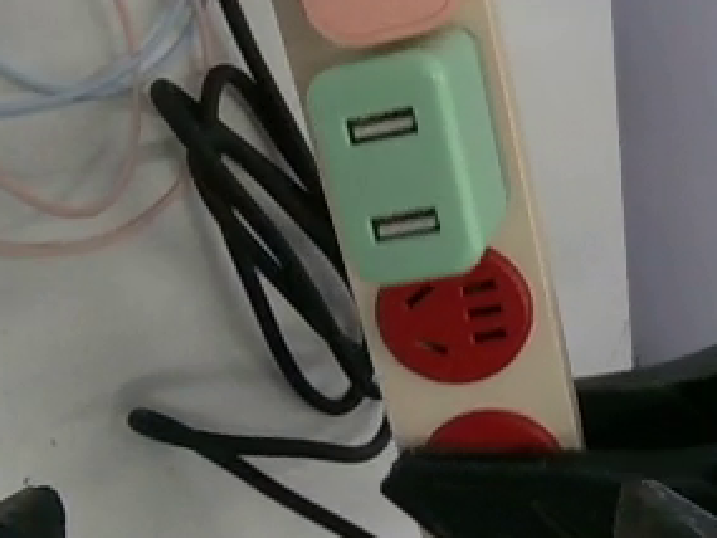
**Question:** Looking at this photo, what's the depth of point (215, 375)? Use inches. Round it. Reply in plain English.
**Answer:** Seen from the camera, point (215, 375) lies at a depth of 15 inches.

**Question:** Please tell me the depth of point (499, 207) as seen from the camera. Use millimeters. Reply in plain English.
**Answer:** Point (499, 207) sits 196 millimeters from the camera.

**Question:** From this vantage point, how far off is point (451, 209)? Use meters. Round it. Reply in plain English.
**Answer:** Measured from the camera, point (451, 209) is 0.18 meters away.

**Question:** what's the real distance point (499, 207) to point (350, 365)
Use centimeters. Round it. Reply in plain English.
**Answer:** Straight-line distance, point (499, 207) to point (350, 365): 22 centimeters.

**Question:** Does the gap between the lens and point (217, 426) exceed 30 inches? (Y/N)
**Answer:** N

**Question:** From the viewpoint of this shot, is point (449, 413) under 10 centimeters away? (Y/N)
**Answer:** N

